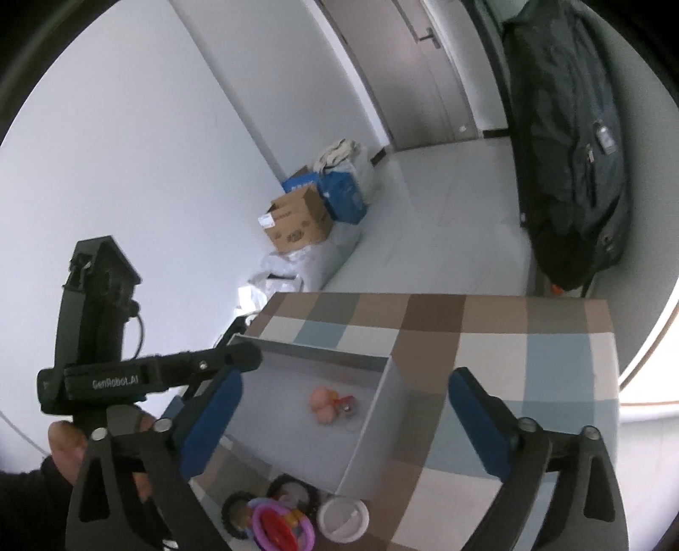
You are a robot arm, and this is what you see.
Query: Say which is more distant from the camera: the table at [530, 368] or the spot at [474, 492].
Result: the table at [530, 368]
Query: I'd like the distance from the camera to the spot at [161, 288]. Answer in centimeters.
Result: around 84.6 centimeters
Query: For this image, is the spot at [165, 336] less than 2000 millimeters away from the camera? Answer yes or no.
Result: yes
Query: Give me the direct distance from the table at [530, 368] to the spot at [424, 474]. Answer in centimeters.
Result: around 11.6 centimeters
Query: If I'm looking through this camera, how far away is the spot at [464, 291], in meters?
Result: around 0.790 meters
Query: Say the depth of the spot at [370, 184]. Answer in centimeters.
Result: around 149.7 centimeters
